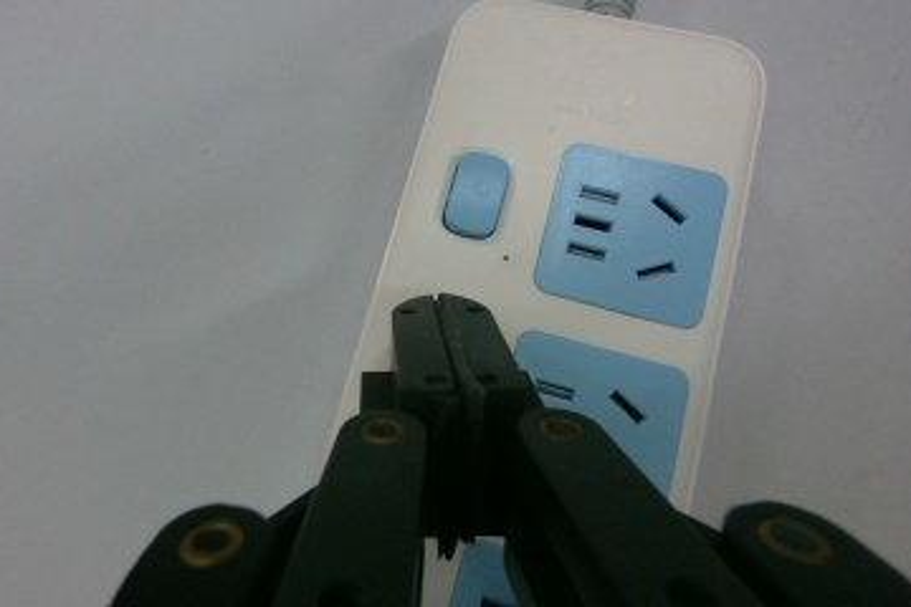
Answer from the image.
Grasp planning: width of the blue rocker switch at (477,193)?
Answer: 1.2 cm.
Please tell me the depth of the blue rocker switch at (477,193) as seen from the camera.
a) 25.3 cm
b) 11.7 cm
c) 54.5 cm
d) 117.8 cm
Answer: b) 11.7 cm
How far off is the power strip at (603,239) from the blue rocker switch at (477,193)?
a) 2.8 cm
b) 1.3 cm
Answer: a) 2.8 cm
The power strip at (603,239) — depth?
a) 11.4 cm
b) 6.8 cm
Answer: a) 11.4 cm
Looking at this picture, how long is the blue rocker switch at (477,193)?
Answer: 1.8 cm.
